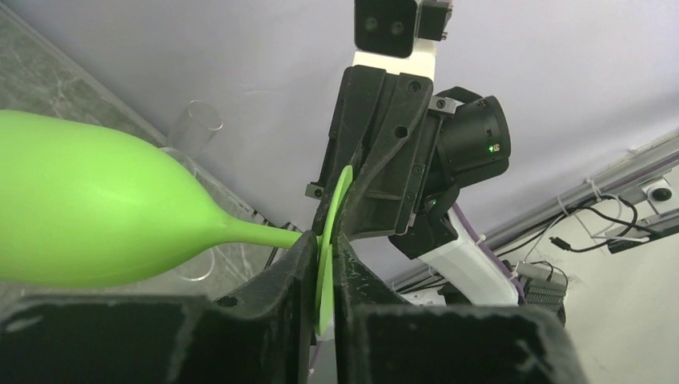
From the lens, the surface at [30, 263] is about 12.5 centimeters away.
Measured in 3D, the distance from the surface at [635, 151] to the surface at [30, 263] is 78.4 centimeters.
The camera sees the surface at [532, 213] at a depth of 67.7 centimeters.
The vector from the surface at [516, 247] to the surface at [505, 138] has a length of 49.1 centimeters.
Given the surface at [635, 151] and the surface at [516, 247], the farther one from the lens is the surface at [516, 247].
Along the camera's viewing axis, the surface at [279, 194] is 76.8 centimeters out.
The surface at [612, 31] sits 50.5 centimeters from the camera.
